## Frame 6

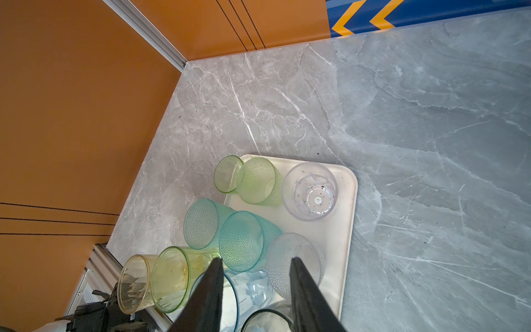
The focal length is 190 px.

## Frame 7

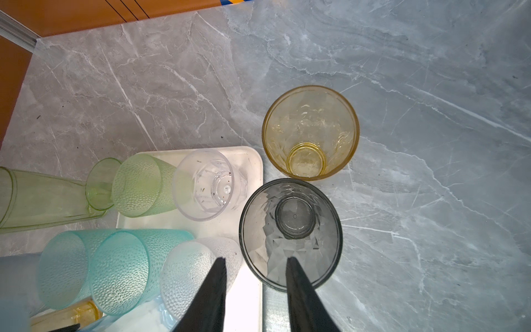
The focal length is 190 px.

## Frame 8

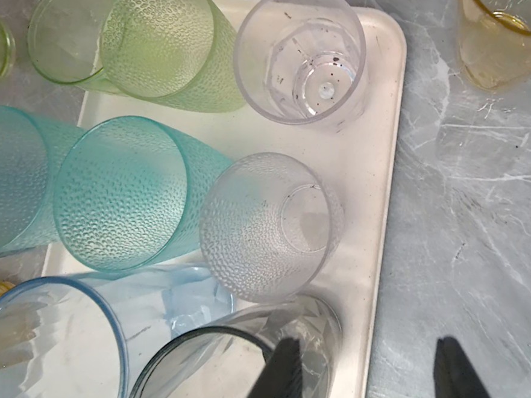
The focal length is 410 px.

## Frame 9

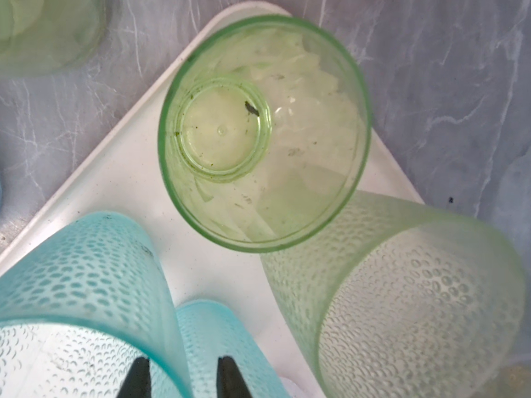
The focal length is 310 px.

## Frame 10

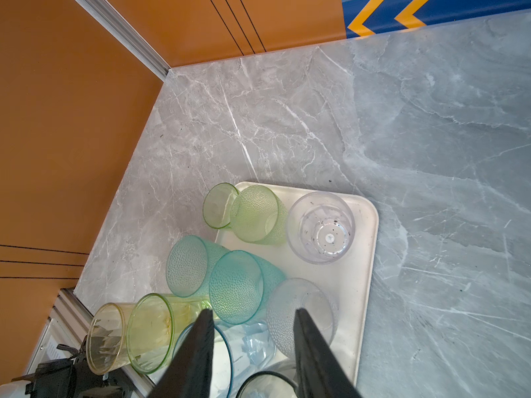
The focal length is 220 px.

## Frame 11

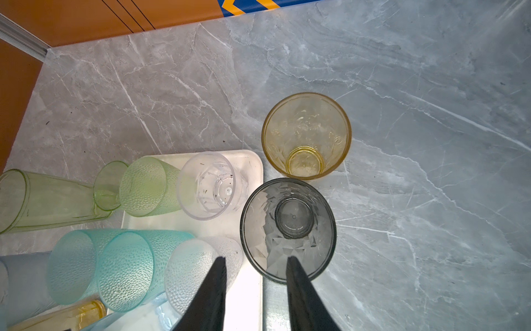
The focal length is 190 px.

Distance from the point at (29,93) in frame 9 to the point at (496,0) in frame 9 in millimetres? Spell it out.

two hundred seventy-six millimetres

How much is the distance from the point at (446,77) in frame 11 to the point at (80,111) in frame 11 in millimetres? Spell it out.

seven hundred sixty-five millimetres

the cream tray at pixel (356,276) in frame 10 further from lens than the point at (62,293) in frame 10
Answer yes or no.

no

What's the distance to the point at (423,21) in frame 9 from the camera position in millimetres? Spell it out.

two hundred ten millimetres

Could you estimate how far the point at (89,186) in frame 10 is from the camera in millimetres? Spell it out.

six hundred forty-five millimetres

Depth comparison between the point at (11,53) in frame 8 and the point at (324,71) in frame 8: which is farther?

the point at (11,53) in frame 8

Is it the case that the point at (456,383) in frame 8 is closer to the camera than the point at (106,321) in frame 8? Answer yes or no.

yes

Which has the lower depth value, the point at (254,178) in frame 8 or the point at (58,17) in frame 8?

the point at (254,178) in frame 8

